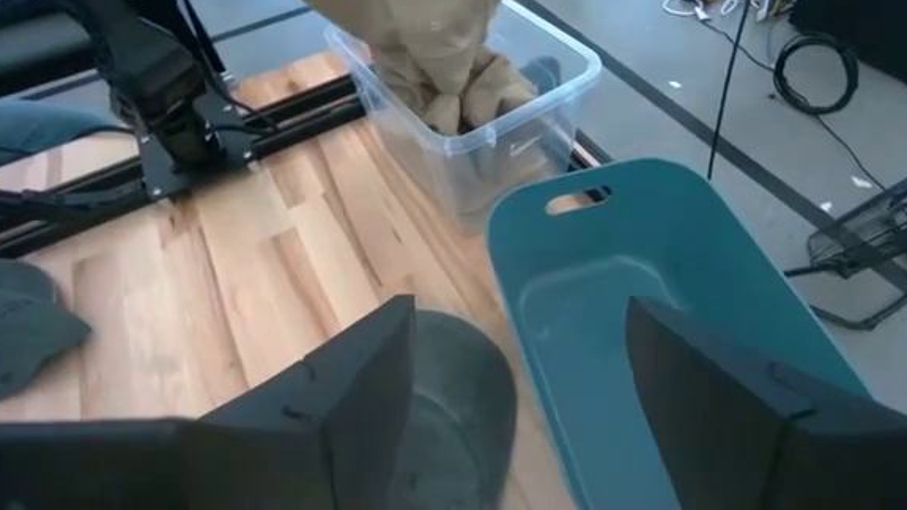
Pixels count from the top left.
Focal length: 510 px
How far ahead along the tool axis is the teal bin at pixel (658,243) from the TCP?
[A] 13.5 inches
[B] 27.5 inches
[C] 56.1 inches
[D] 114.1 inches
-> A
Check whether the teal bin lies right of the TCP.
[A] Yes
[B] No
-> A
